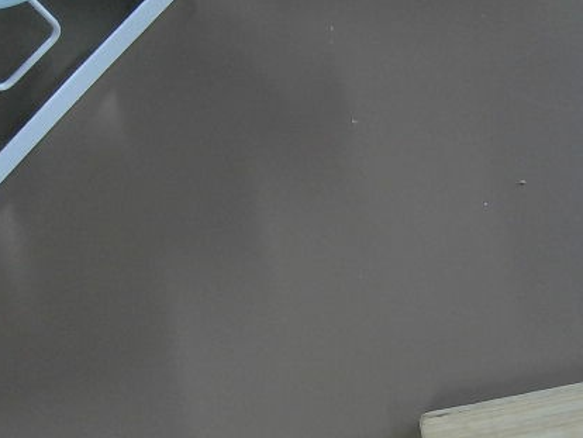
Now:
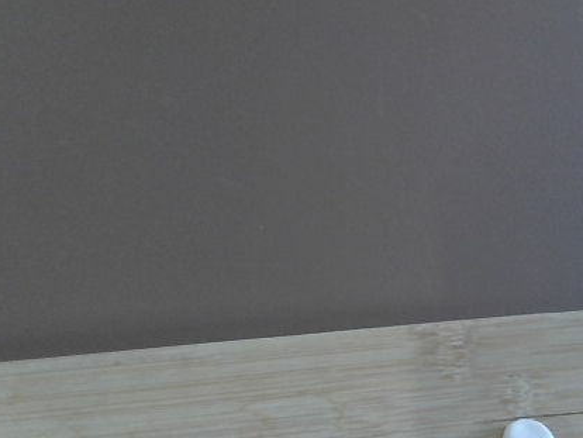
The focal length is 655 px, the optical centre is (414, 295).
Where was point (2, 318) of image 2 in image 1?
out of view
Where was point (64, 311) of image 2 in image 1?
out of view
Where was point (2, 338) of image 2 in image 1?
out of view
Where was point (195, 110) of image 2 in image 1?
out of view
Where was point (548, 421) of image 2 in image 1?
out of view
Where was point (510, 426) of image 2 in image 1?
out of view
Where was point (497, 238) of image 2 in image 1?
out of view
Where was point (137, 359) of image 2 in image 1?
out of view
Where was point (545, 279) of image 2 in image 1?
out of view
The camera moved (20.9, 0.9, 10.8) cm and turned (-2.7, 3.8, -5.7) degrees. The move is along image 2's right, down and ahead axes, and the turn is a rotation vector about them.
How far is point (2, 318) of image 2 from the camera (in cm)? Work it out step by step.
Match in image 1: out of view, so can't triangulate
Depth ≈ 21.5 cm
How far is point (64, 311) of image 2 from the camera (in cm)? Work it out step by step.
Match in image 1: out of view, so can't triangulate
Depth ≈ 21.7 cm
